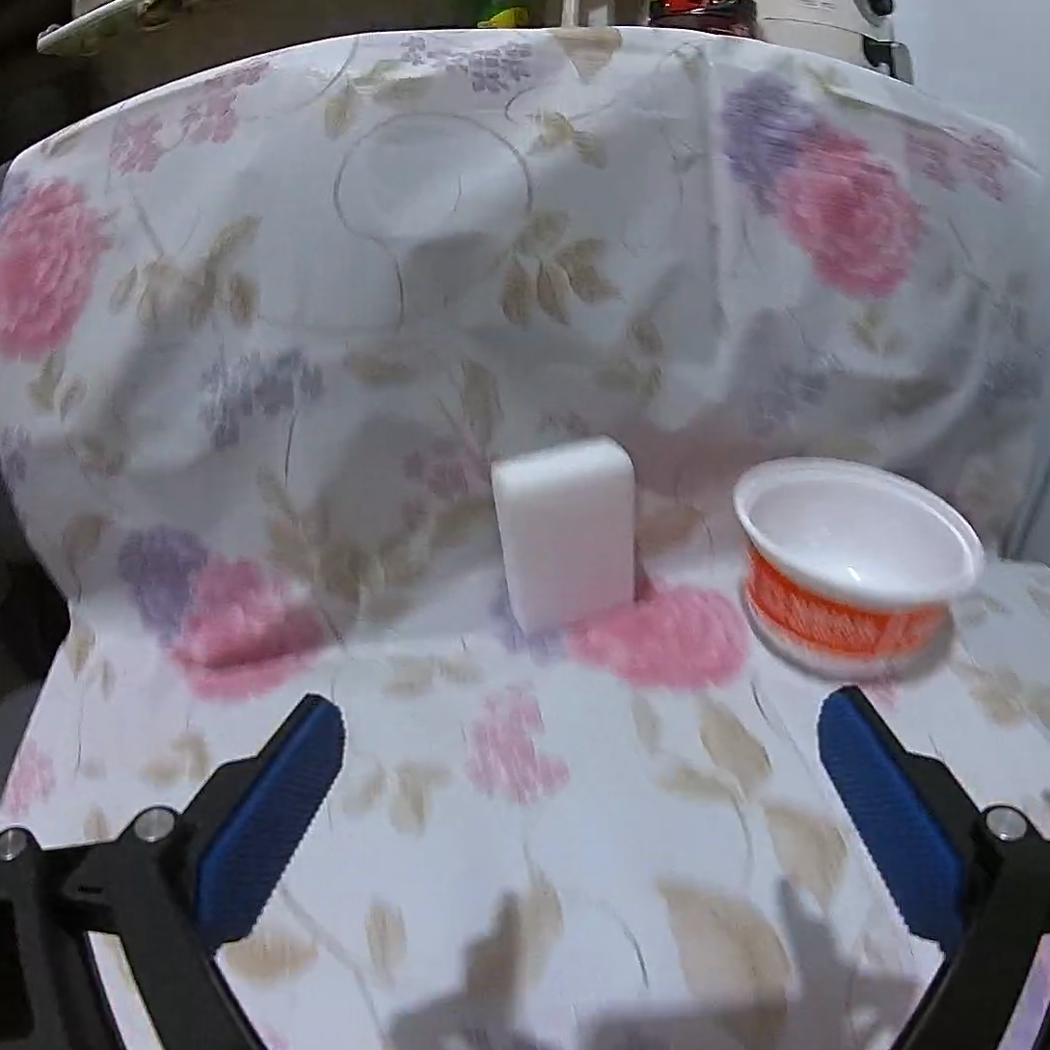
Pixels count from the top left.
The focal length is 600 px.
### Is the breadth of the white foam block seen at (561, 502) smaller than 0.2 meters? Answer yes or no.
yes

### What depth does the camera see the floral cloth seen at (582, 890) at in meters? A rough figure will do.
Roughly 0.20 meters from the viewpoint.

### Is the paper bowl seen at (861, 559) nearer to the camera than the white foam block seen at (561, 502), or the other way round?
The nearer one is the white foam block.

